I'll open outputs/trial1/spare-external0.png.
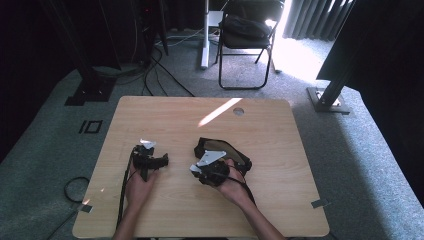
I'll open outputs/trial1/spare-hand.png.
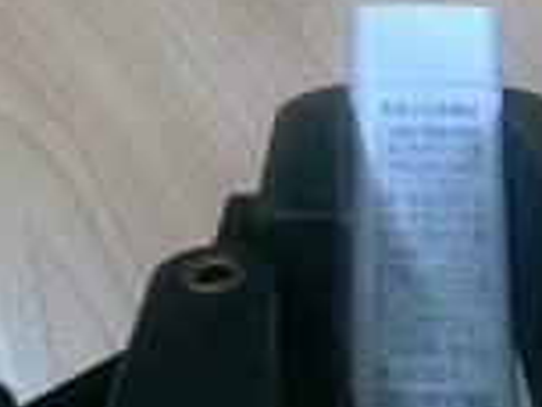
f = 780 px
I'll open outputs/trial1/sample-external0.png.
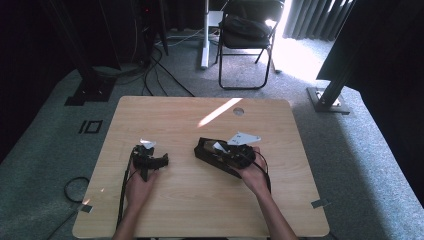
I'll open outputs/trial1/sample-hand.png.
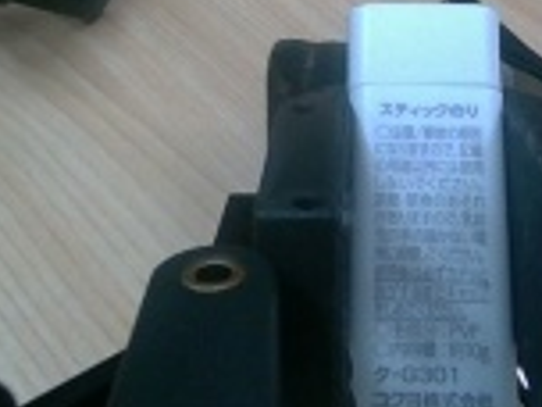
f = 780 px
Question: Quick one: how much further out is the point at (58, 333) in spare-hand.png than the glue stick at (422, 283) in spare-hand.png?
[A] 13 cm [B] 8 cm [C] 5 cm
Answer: [B] 8 cm

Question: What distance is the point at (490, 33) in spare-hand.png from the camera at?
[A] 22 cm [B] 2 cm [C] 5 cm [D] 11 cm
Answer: [D] 11 cm

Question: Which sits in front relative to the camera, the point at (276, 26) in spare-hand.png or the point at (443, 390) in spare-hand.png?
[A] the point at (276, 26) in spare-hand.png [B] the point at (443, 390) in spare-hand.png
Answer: [B] the point at (443, 390) in spare-hand.png

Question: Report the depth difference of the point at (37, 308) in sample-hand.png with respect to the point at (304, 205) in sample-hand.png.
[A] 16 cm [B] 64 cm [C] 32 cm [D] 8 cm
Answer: [A] 16 cm

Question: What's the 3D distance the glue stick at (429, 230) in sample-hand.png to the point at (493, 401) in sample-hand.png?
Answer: 2 cm

